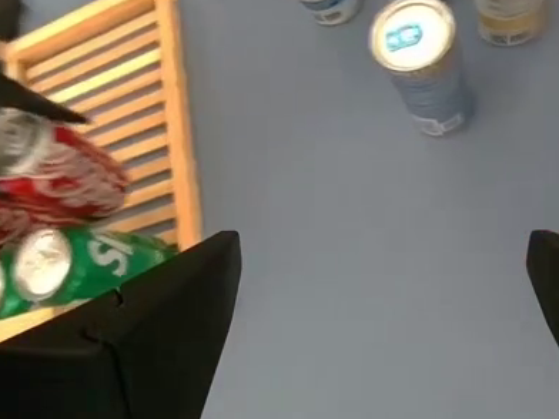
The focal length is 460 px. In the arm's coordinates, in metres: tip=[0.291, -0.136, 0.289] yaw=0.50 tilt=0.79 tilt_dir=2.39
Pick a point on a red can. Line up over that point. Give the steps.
Red can: pixel (53, 167)
Where the gripper would land: (466, 327)
Error right in the image ≈ -0.279 m
Error up in the image ≈ 0.109 m
Image right, in the arm's axes = (cos(yaw), sin(yaw)) = (cos(0.50), sin(0.50)) = (0.878, 0.479)
Image up, in the arm's axes = (-sin(yaw), cos(yaw)) = (-0.479, 0.878)
Move = error right × image right + error up × image up = -0.279 × (0.878, 0.479) + 0.109 × (-0.479, 0.878) = (-0.297, -0.038) m
Goal = tip + move = (0.291, -0.136) + (-0.297, -0.038) = (-0.006, -0.174) m
Distance to move = √((-0.297)² + (-0.038)²) = 0.299 m
Lined up before the move (within 0.02 m)? 0.299 ≥ 0.02, so no
